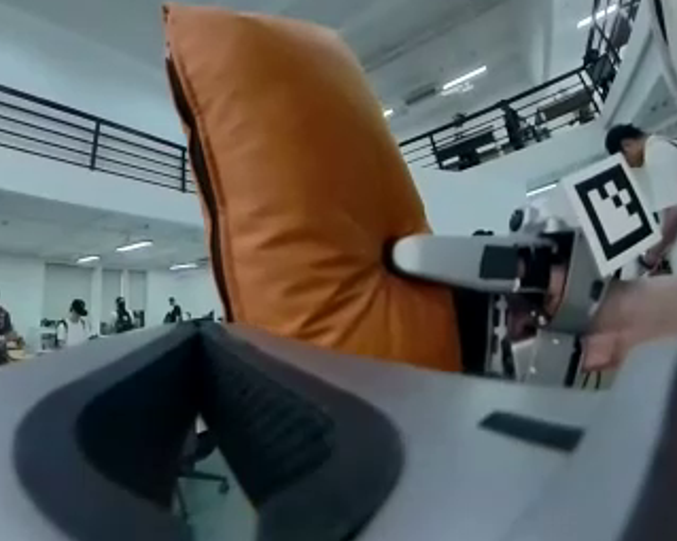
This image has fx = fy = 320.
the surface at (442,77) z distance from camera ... 794 centimetres
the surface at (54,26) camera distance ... 227 centimetres
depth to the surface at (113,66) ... 321 centimetres
